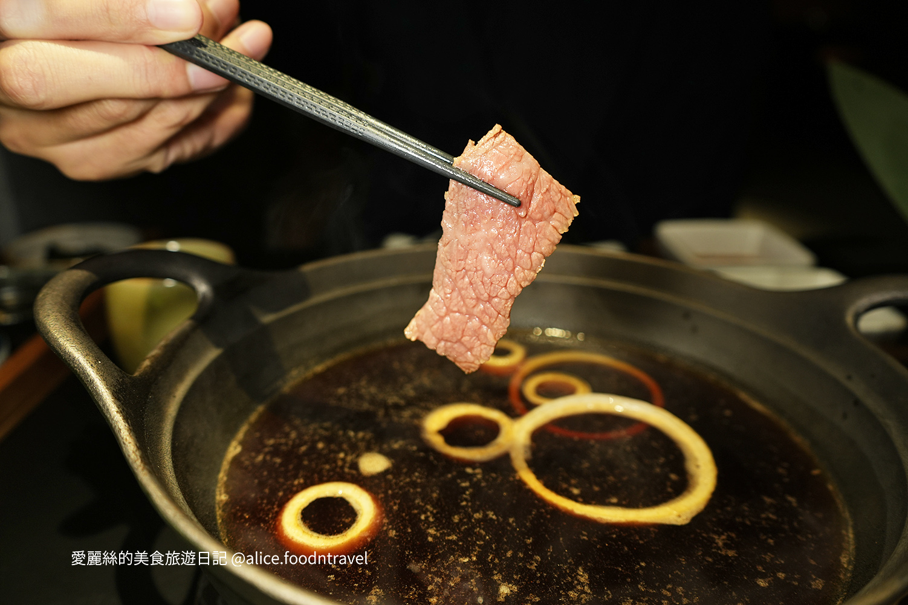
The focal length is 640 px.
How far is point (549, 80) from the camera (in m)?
0.468
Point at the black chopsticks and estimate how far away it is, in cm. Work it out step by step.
Pixel: (324, 109)
Opposite edges: (161, 46), (517, 199)
Size in the image = √((517 - 161)² + (199 - 46)²) = 387 px
Actual size ≈ 12.4 cm
Distance = focal length · actual size / size in the image = 640 · 12.4 / 387 = 20.5 cm
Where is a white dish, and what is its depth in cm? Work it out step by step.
Pixel: (730, 243)
Opposite edges: (656, 236), (815, 257)
Size in the image = √((815 - 656)² + (257 - 236)²) = 160 px
Actual size ≈ 11.7 cm
Distance = focal length · actual size / size in the image = 640 · 11.7 / 160 = 46.8 cm
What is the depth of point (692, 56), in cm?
51.5
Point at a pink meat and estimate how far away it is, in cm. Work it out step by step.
Pixel: (489, 250)
Opposite edges: (450, 359), (526, 152)
Size in the image = √((526 - 450)² + (359 - 152)²) = 221 px
Actual size ≈ 8.4 cm
Distance = focal length · actual size / size in the image = 640 · 8.4 / 221 = 24.3 cm
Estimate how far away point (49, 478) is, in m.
0.261
